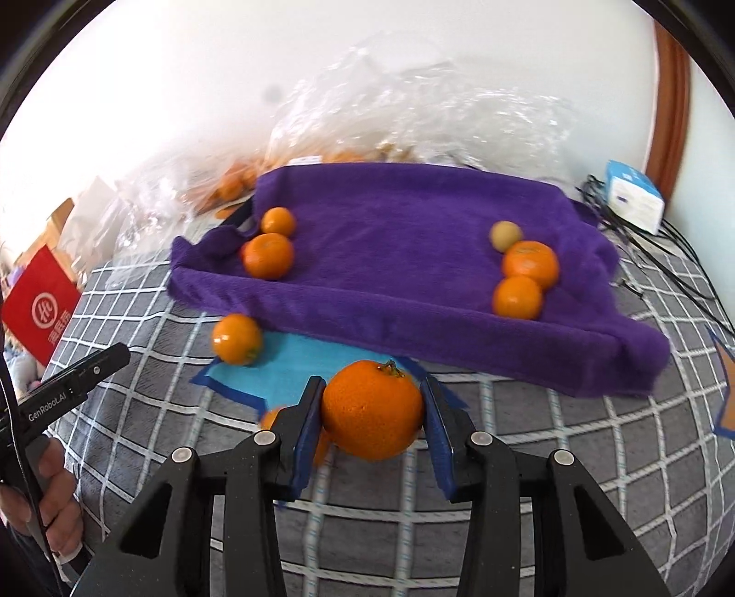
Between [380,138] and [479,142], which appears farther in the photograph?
[380,138]

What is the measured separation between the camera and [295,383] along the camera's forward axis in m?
0.162

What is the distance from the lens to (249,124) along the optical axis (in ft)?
1.209

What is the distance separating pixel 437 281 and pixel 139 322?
0.278m

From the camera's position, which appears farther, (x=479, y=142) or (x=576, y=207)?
(x=479, y=142)

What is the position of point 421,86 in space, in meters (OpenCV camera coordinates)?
(0.066, -0.311, 0.292)

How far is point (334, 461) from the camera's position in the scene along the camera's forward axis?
0.129 metres

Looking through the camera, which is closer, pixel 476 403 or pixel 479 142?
pixel 476 403

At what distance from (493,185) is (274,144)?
0.303 meters

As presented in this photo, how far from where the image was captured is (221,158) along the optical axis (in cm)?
34.9

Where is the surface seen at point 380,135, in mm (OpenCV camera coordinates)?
(11, -245, 336)

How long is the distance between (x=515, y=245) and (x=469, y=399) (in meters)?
0.115

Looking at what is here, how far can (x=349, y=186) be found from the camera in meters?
0.299

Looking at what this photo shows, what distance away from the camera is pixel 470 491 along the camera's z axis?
0.062 meters

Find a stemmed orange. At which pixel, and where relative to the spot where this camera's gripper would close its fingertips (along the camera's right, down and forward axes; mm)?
(372,410), offset (-1, -3, -37)

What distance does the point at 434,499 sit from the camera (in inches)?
4.39

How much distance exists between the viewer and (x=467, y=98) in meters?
0.274

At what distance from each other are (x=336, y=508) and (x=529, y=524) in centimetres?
9.6
